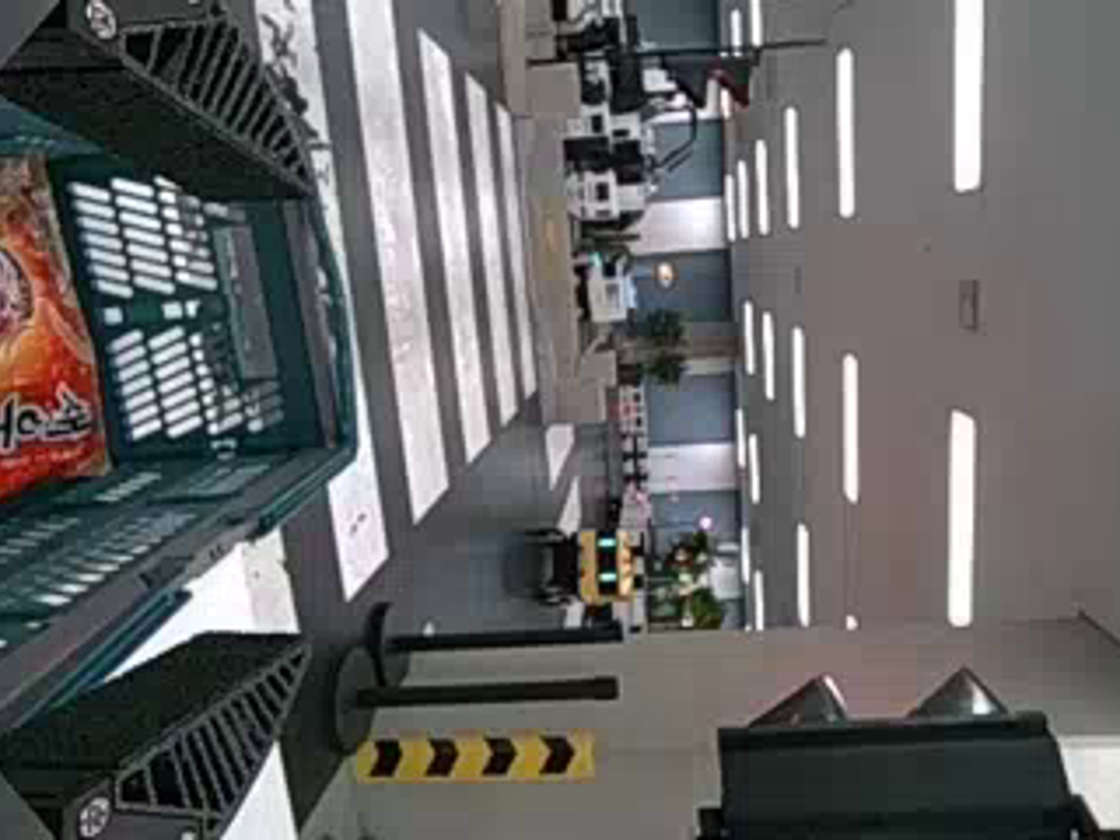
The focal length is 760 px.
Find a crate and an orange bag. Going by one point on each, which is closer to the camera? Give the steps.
Crate: pixel (222, 344), depth ≈ 45.4 cm
Orange bag: pixel (29, 376), depth ≈ 34.8 cm
Depths: 34.8 < 45.4
Answer: orange bag
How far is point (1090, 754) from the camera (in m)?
2.246
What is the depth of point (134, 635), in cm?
26.9
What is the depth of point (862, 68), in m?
5.509
